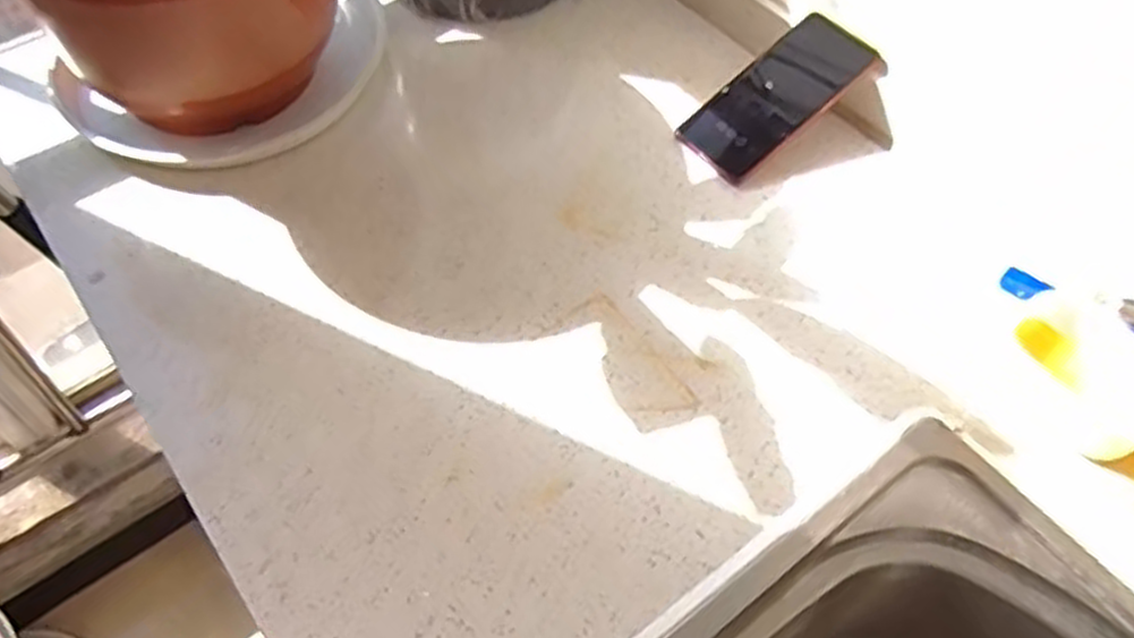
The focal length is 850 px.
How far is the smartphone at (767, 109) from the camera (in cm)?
70.6
